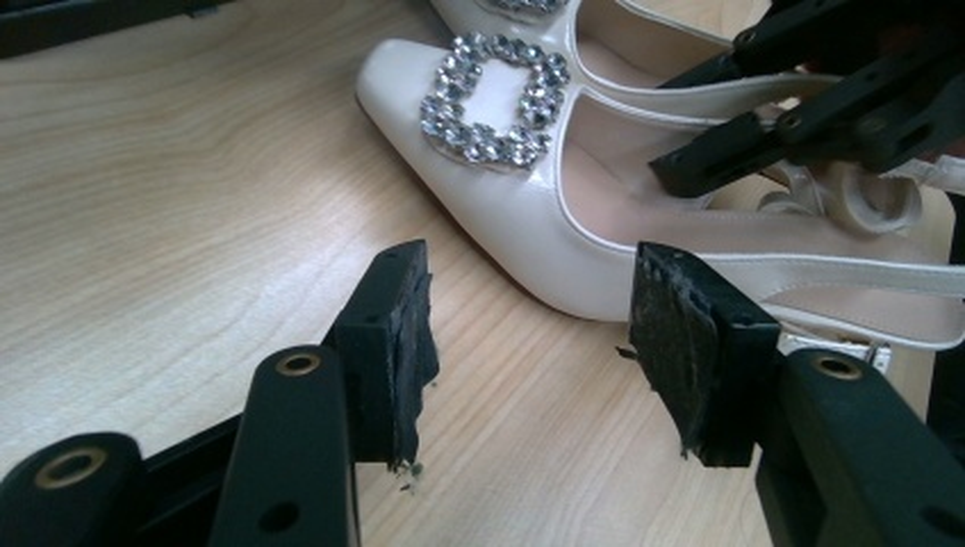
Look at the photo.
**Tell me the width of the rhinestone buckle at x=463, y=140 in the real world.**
1.6 in

